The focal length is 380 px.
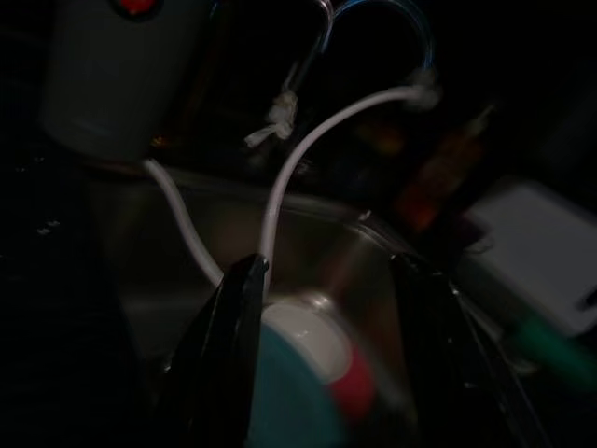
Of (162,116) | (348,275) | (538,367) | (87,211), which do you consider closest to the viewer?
(87,211)

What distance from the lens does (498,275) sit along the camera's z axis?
0.77 m

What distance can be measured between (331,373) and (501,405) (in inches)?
20.72

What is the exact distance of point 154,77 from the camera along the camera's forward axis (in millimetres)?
360

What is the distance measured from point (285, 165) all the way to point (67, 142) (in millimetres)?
224

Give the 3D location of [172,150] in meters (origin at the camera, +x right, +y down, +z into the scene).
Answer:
(-0.162, -0.091, 0.483)

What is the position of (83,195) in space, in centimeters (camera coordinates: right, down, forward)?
(-18.0, -2.2, 31.4)

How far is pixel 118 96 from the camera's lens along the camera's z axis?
1.161ft

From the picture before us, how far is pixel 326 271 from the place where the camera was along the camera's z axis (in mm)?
699

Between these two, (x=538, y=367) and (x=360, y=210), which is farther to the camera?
(x=360, y=210)

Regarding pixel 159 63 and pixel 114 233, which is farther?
pixel 114 233

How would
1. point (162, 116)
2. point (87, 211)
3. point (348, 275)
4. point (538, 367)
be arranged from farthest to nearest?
point (348, 275) → point (538, 367) → point (162, 116) → point (87, 211)

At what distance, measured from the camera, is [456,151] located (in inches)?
27.82

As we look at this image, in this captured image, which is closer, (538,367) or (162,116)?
(162,116)

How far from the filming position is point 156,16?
0.32 meters

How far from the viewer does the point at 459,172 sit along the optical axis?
71.6 centimetres

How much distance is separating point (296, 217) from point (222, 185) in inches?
5.82

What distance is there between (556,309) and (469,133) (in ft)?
1.23

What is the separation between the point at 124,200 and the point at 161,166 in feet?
0.20

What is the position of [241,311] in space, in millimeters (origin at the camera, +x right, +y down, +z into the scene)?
(-12, 19, 79)

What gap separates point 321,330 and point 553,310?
457 mm

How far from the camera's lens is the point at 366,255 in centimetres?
68.2

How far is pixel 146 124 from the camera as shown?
39.7 centimetres
